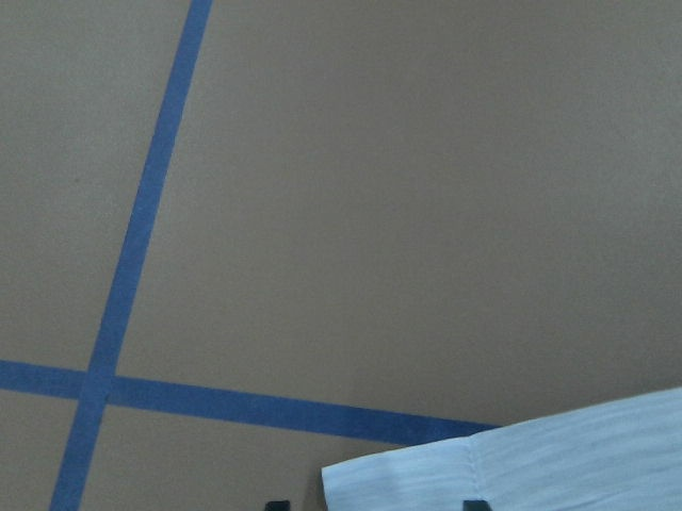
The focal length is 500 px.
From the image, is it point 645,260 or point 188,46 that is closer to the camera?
point 645,260

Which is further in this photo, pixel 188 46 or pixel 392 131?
pixel 188 46

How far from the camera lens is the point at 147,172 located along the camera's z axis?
0.20m

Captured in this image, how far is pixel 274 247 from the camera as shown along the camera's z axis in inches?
7.38

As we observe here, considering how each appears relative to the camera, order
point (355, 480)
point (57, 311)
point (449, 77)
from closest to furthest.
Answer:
point (355, 480), point (57, 311), point (449, 77)

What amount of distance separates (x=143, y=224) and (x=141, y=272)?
0.78 inches

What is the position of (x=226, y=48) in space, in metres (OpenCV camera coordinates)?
(-0.051, -0.093, 0.220)

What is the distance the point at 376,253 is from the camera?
18.4 cm

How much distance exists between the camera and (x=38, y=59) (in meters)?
0.22

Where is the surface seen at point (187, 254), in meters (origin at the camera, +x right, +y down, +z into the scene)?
(-0.059, -0.001, 0.189)

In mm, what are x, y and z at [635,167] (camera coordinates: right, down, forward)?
(113, -35, 189)

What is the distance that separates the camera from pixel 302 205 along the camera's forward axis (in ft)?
0.63

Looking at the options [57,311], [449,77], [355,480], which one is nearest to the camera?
[355,480]

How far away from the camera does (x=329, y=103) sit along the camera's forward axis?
0.679ft

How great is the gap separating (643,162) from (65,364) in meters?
0.23

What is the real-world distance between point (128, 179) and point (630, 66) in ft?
0.69

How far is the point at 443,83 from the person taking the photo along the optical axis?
0.21 meters

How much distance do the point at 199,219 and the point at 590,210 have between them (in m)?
0.15

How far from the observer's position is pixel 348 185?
0.637 ft

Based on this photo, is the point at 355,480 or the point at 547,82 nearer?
the point at 355,480

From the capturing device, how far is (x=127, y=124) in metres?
0.21

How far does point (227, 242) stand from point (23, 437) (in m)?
0.10

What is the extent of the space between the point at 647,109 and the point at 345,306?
0.473 feet
